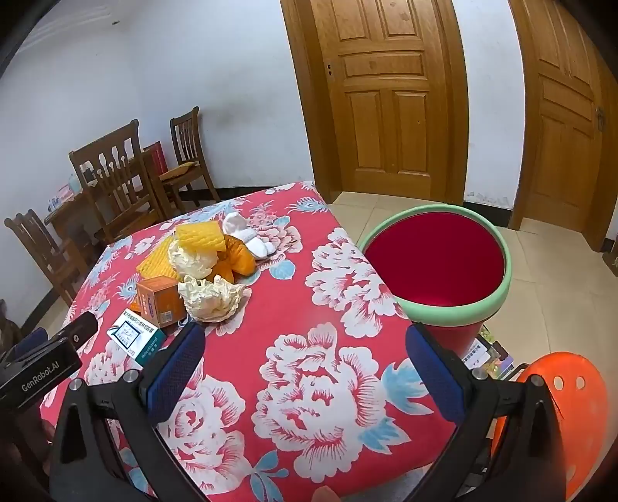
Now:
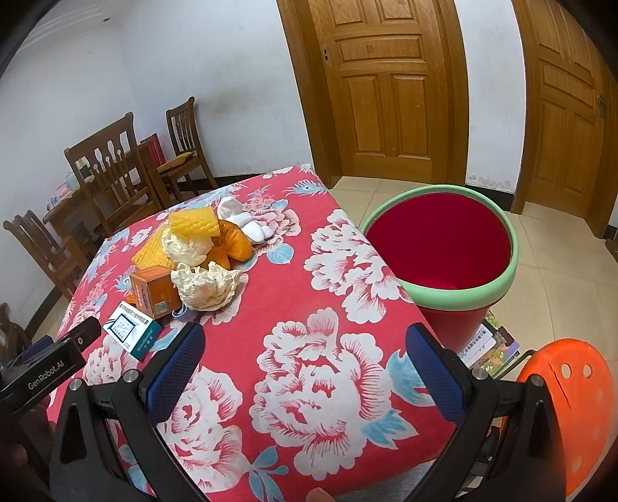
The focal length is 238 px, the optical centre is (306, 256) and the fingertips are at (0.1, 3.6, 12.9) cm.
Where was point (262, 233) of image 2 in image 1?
[265, 249]
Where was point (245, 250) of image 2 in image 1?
[249, 265]
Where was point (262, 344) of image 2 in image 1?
[264, 355]
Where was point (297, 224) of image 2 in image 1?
[299, 241]
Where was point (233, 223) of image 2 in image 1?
[237, 238]
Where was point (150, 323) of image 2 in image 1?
[155, 331]
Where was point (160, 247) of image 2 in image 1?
[166, 258]
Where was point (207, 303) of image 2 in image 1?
[212, 314]
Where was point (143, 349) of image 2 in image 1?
[147, 356]
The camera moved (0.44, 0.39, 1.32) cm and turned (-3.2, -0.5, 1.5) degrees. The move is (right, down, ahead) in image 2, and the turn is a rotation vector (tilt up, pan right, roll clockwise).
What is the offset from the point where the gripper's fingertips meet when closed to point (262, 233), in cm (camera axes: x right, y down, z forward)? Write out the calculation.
In image 1: (265, 249)
Lens distortion: small
Without the rotation = (265, 249) rotated by (3.2, 0.5, -1.5) degrees = (267, 237)
Shift in x = 267 - 262 = 5 px, too small to triangulate
Estimated depth ≈ 29.5 cm
Right of the camera ≈ -5.6 cm
Down from the camera ≈ -2.9 cm
From the fingertips = (right, down, depth) - fingertips = (-5.6, -2.9, 29.5) - (0.1, 3.6, 12.9) = (-5.7, -6.5, 16.6) cm
Between the fingers? no
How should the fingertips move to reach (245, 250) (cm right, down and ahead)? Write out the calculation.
In image 1: (249, 265)
Lens distortion: small
Without the rotation = (249, 265) rotated by (3.2, 0.5, -1.5) degrees = (251, 253)
Shift in x = 251 - 245 = 6 px, too small to triangulate
Estimated depth ≈ 27.4 cm
Right of the camera ≈ -7.2 cm
Down from the camera ≈ -0.6 cm
From the fingertips = (right, down, depth) - fingertips = (-7.2, -0.6, 27.4) - (0.1, 3.6, 12.9) = (-7.3, -4.2, 14.5) cm
Between the fingers? no
